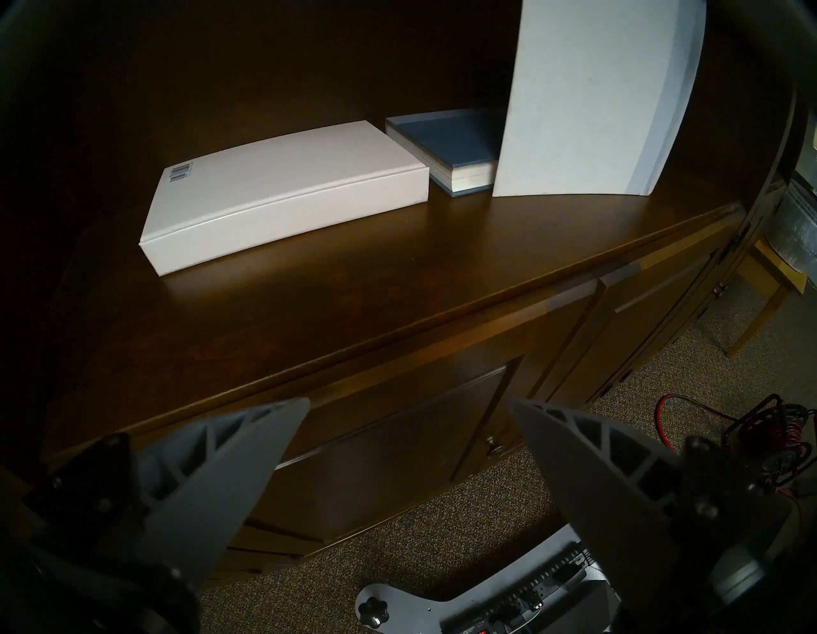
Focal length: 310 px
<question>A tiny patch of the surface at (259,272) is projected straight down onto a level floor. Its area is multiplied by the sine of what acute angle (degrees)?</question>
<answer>90</answer>
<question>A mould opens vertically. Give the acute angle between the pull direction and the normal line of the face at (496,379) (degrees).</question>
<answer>88</answer>
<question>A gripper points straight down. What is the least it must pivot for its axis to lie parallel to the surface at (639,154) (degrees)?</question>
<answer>5</answer>
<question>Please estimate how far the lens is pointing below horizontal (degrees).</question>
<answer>50</answer>
